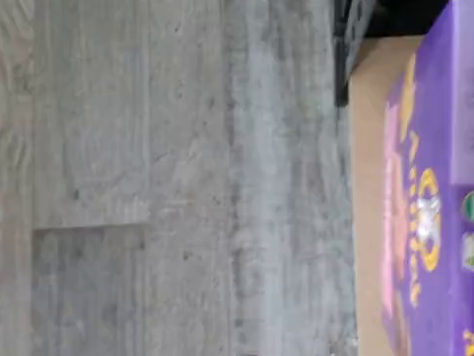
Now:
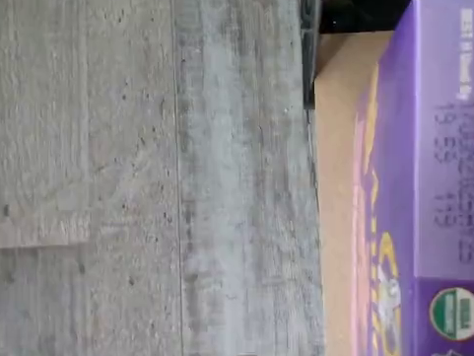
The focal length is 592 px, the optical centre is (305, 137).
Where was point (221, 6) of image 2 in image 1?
[263, 17]
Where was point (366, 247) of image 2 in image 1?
[403, 195]
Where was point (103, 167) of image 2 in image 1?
[161, 157]
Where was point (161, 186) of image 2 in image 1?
[211, 174]
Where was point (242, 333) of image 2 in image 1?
[281, 302]
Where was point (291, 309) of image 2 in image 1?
[324, 281]
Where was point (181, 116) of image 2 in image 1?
[229, 113]
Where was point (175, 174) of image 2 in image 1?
[223, 162]
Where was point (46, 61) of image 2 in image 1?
[113, 65]
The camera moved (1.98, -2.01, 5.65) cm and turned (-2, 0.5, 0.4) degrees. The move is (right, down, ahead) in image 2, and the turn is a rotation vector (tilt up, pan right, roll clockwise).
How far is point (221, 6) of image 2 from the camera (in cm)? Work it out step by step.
In image 1: (263, 17)
Lens distortion: small
Corrected for the turn = (263, 17) rotated by (2, -0.5, -0.4) degrees = (257, -4)
Disparity in x = 257 - 221 = 36 px
Pixels from centre = 257 - 305 = -48 px
Depth = (focal length * move right - pixels from centre * move ahead) / disparity = (592 * 1.98 - (-48) * 5.65) / 36 = (1172.16 - (-271.2)) / 36 = 1443.36 / 36 = 40.1 cm
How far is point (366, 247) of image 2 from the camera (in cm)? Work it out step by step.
In image 1: (403, 195)
Lens distortion: small
Corrected for the turn = (403, 195) rotated by (2, -0.5, -0.4) degrees = (398, 173)
Disparity in y = 173 - 247 = -74 px
Pixels from centre = 173 - 137 = 36 px
Depth = (focal length * move down - pixels from centre * move ahead) / disparity = (592 * (-2.01) - 36 * 5.65) / (-74) = (-1189.92 - 203.4) / (-74) = -1393.32 / (-74) = 18.8 cm
